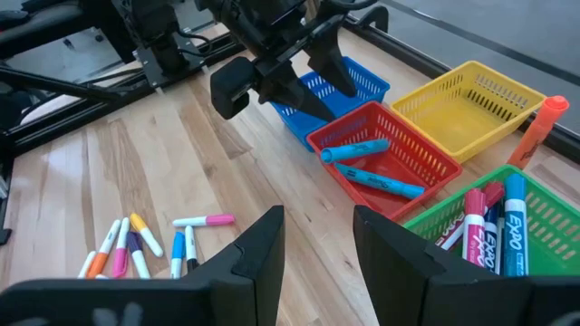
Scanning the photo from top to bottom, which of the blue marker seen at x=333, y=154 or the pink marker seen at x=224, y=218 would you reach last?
the pink marker
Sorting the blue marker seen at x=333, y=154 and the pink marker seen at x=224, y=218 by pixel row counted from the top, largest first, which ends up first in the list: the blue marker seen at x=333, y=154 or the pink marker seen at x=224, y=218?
the pink marker
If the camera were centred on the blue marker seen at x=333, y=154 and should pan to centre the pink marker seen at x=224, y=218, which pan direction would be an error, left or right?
right
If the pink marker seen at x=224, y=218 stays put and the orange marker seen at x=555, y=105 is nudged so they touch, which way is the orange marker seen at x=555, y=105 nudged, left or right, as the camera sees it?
left
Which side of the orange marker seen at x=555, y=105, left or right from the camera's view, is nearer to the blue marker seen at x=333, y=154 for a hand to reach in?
left
